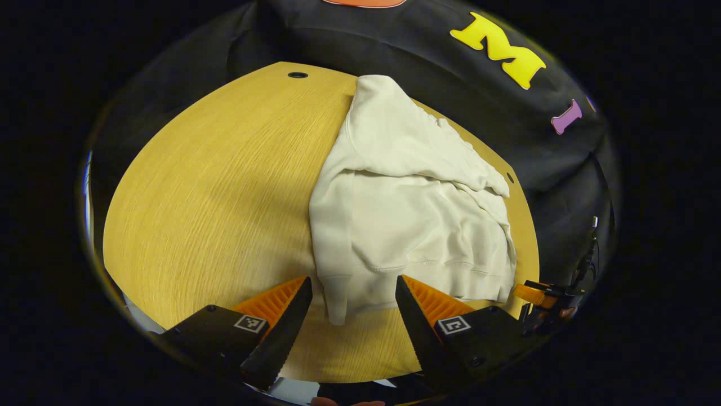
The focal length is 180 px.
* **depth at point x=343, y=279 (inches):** 6.5
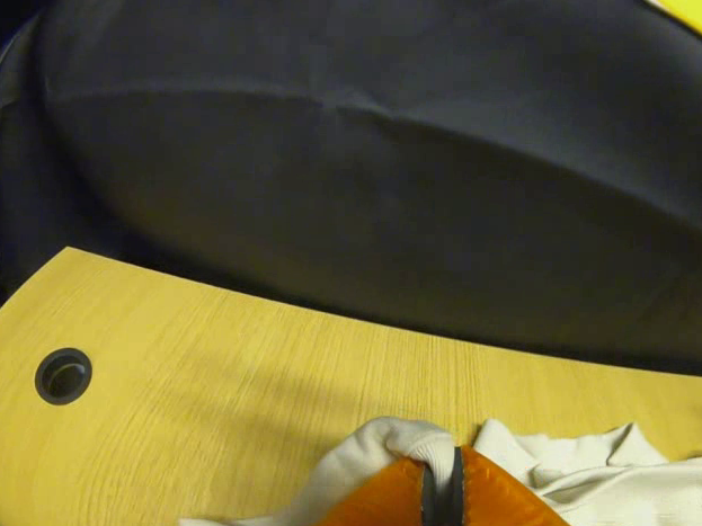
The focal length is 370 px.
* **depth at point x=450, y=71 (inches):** 7.3
